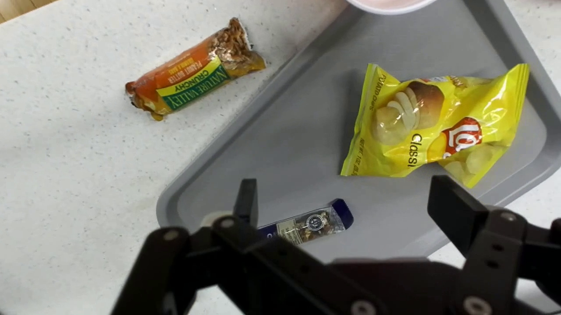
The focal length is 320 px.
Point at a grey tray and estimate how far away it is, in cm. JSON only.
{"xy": [289, 145], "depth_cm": 34.9}
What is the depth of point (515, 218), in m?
0.111
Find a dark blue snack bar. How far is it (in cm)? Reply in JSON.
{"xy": [317, 222], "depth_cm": 37.9}
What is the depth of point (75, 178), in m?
0.361
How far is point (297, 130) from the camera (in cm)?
34.1
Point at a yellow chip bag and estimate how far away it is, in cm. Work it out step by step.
Location: (438, 122)
Endpoints: (358, 112), (517, 127)
Apparent span = √((517 - 358)² + (127 - 112)²) = 160 px
True span ≈ 13.8 cm
Distance from the camera = focal length × true span / apparent span = 320 × 13.8 / 160 = 27.6 cm
